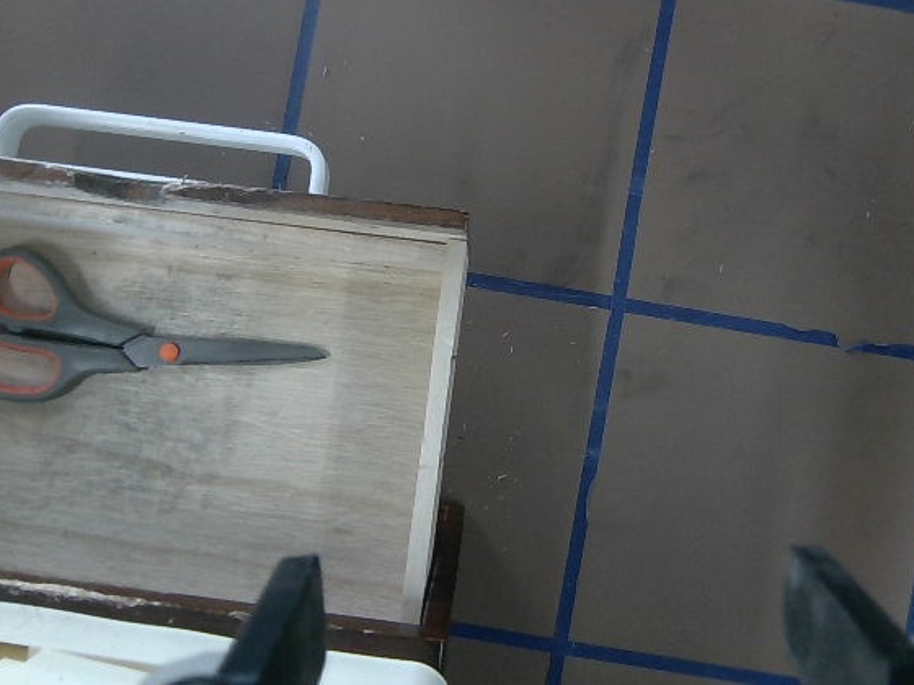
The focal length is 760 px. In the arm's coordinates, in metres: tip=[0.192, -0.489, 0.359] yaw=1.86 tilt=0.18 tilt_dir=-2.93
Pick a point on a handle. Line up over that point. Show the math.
Handle: at (22, 292)
Going straight down, the gripper lands at: (507, 420)
Error right in the picture ≈ -0.260 m
Error up in the picture ≈ 0.084 m
Picture right, in the arm's axes = (cos(yaw), sin(yaw)) = (cos(1.86), sin(1.86)) = (-0.285, 0.958)
Picture up, in the arm's axes = (-sin(yaw), cos(yaw)) = (-0.958, -0.285)
Move = error right × picture right + error up × picture up = -0.260 × (-0.285, 0.958) + 0.084 × (-0.958, -0.285) = (-0.006, -0.273) m
New position = tip + move = (0.192, -0.489) + (-0.006, -0.273) = (0.186, -0.762) m
Length of the move = √((-0.006)² + (-0.273)²) = 0.273 m
Lined up already (within 0.02 m)? 0.273 ≥ 0.02, so no
